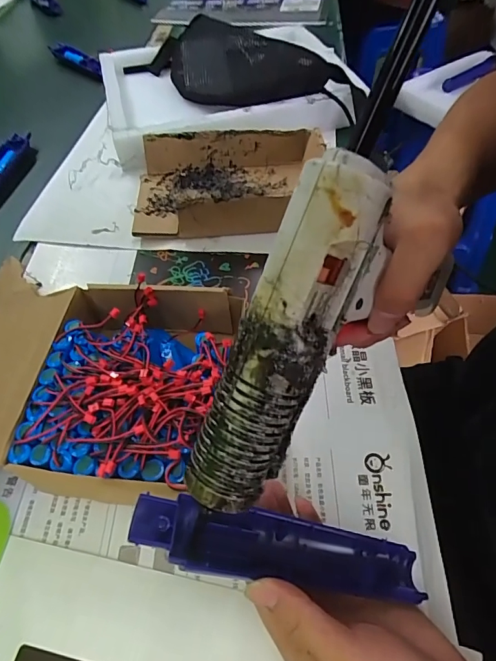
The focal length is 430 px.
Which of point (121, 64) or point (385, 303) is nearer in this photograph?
point (385, 303)

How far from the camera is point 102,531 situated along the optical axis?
0.30 m

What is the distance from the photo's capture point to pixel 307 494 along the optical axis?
1.005 ft

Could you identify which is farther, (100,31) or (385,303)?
(100,31)

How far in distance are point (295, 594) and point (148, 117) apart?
0.64 m

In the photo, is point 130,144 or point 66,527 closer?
point 66,527

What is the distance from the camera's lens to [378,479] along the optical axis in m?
0.31

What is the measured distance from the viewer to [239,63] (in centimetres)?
62.3

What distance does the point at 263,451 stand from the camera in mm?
199

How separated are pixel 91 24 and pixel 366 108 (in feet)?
2.68

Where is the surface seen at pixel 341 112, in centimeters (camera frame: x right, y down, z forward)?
(12.4, -28.7, 56.4)

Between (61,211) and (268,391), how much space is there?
0.41 metres

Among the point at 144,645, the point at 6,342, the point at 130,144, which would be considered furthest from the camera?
the point at 130,144

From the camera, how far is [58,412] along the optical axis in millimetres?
295

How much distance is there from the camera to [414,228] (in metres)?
0.20

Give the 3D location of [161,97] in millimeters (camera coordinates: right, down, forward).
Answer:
(-130, -351, 647)

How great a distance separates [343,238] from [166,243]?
0.33 meters

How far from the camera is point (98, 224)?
0.49m

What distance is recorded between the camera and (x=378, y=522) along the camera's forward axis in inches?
11.48

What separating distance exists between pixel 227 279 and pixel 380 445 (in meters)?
0.22

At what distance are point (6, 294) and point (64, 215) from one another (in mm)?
123

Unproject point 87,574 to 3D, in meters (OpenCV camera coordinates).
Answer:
(-0.105, 0.160, 0.282)

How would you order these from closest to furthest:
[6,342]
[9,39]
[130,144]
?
[6,342], [130,144], [9,39]
